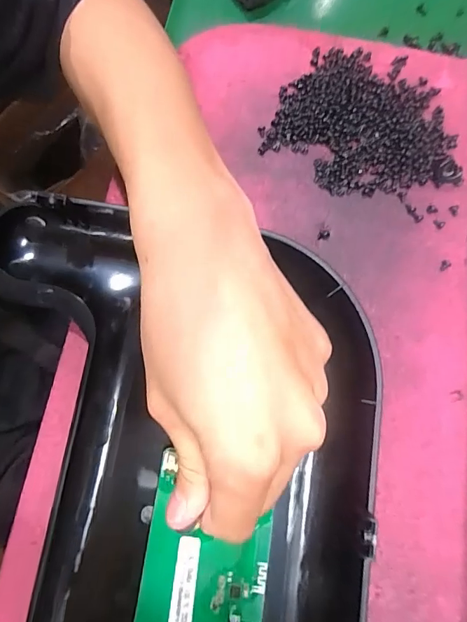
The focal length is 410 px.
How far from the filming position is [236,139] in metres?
0.25

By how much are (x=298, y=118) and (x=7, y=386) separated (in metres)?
0.34

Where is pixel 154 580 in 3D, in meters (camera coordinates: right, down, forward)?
(-0.040, 0.128, 0.225)

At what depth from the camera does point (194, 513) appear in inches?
7.27

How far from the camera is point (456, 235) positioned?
25.4cm

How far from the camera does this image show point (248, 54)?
253mm

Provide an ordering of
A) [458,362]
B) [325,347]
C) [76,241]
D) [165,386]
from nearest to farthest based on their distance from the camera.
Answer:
[165,386] < [325,347] < [76,241] < [458,362]

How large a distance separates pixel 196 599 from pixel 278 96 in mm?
282

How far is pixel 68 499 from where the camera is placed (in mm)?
226

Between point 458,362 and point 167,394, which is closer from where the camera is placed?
point 167,394

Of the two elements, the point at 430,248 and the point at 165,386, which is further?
the point at 430,248

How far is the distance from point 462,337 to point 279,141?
6.20 inches

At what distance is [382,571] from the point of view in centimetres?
24.0

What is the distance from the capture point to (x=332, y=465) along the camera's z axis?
9.52 inches

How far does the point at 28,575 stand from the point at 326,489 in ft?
0.52

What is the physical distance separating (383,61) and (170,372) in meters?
0.24

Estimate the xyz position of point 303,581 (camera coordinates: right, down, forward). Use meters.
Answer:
(0.033, 0.130, 0.234)

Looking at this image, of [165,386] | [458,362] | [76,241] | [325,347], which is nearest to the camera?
[165,386]

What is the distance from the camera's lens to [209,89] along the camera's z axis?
0.820ft

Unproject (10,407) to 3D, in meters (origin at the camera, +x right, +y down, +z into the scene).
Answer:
(-0.209, 0.084, 0.389)

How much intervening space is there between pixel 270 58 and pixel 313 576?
0.30 meters

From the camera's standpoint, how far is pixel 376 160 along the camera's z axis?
250 millimetres

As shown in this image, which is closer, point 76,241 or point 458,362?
point 76,241
